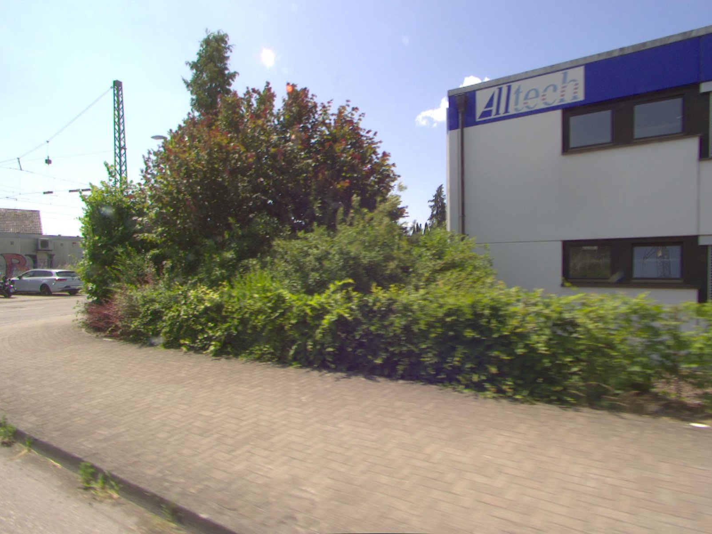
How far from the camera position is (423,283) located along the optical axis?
6.83 meters

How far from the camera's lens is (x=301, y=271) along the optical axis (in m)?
7.09

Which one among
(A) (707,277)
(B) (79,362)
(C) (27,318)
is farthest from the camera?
(C) (27,318)

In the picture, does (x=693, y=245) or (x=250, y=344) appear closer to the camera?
(x=250, y=344)

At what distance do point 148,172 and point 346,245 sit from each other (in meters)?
5.36

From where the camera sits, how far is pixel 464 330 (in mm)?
4703

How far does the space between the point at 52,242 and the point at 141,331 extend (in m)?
27.3

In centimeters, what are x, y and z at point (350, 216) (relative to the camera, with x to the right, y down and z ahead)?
(-11, -99, 898)

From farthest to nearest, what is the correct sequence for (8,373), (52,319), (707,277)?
(52,319)
(707,277)
(8,373)

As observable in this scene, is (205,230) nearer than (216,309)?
No

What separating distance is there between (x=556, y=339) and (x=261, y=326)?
4084 mm

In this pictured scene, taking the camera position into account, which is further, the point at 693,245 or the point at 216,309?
the point at 693,245

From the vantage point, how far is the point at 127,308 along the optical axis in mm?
8336

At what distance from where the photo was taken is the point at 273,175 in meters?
8.89

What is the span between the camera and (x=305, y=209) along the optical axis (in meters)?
10.4

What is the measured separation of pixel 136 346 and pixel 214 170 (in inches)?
134

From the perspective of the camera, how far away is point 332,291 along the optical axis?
6.10 meters

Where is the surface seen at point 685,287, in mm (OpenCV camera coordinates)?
(6726, 393, 8573)

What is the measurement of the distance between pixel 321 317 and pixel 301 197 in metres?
3.55

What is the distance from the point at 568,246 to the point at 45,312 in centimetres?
1835

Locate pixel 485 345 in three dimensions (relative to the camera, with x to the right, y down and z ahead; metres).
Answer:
(1.38, 0.80, 4.59)

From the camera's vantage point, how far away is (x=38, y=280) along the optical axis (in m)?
25.0

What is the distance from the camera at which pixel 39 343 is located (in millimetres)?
8978
